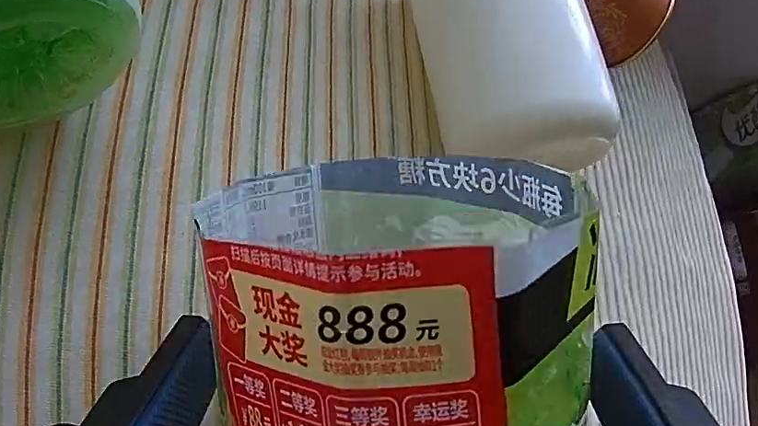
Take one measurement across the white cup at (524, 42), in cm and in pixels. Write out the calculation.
Physical span: about 6.8 cm
Edges: (425, 67), (592, 26)
Span in the image = sqrt((592 - 425)^2 + (67 - 26)^2) = 172 px
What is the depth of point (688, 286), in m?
0.332
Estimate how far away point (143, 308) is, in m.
0.144
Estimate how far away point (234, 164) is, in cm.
17.7
